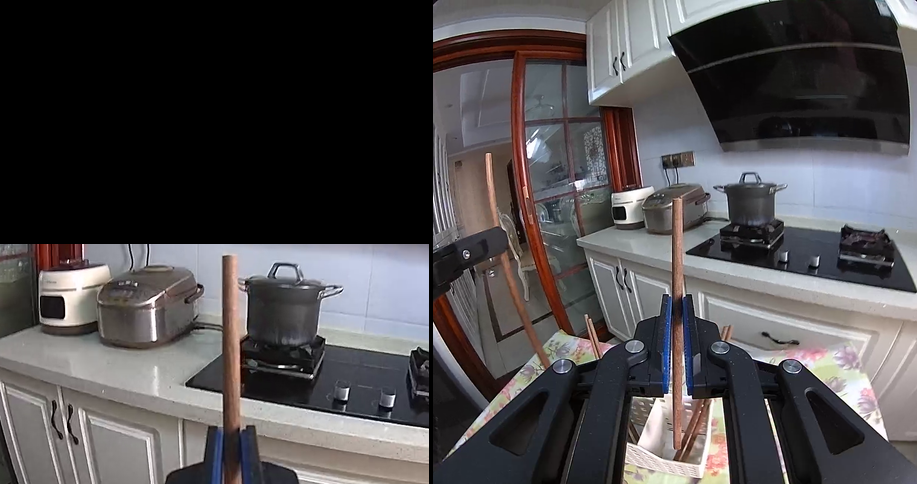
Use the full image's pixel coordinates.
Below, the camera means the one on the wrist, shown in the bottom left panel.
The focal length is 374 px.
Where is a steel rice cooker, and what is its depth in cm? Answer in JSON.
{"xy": [148, 307], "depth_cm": 103.3}
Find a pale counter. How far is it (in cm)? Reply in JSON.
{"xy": [101, 361], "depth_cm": 98.2}
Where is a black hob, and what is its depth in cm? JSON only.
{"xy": [361, 386], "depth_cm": 86.3}
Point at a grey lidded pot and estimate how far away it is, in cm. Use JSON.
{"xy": [283, 311], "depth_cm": 89.4}
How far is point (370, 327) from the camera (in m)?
1.18
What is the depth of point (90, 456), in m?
0.99
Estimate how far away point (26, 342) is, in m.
1.12
